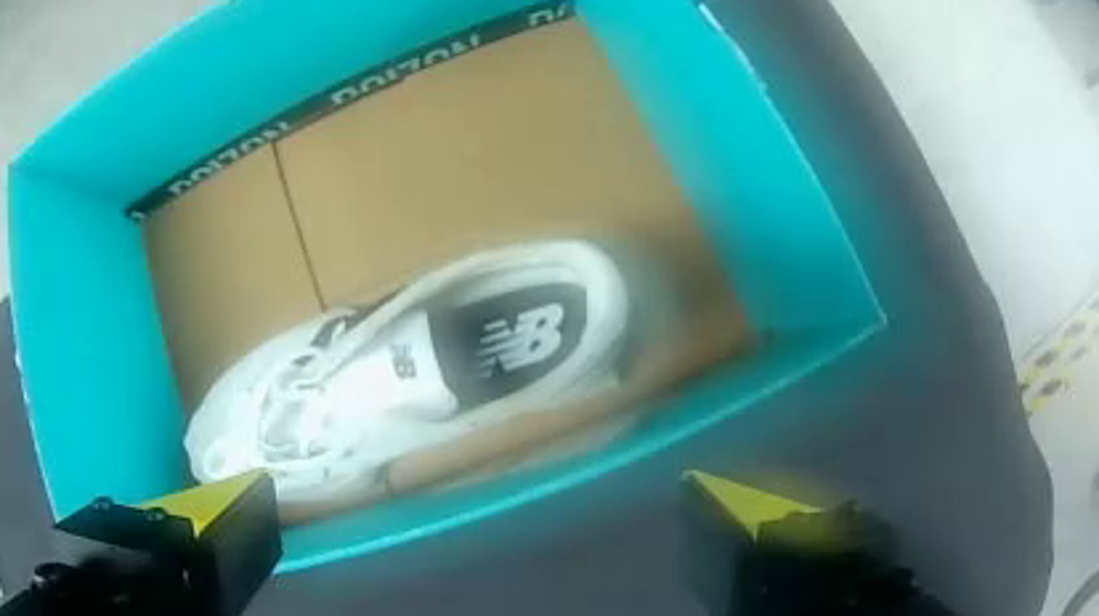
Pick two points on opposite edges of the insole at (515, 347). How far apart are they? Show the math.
Actual size ≈ 5.1 cm
Opposite edges: (502, 292), (524, 385)
Size in the image = √((524 - 502)² + (385 - 292)²) = 96 px
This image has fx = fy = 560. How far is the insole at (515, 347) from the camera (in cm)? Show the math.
Distance from the camera = focal length · actual size / size in the image = 560 · 5.1 / 96 = 29.8 cm
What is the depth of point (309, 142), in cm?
39.9
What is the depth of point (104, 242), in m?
0.353
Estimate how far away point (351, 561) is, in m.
0.343
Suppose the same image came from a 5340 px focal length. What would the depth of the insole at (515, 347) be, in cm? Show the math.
Distance from the camera = focal length · actual size / size in the image = 5340 · 5.1 / 96 = 283.7 cm
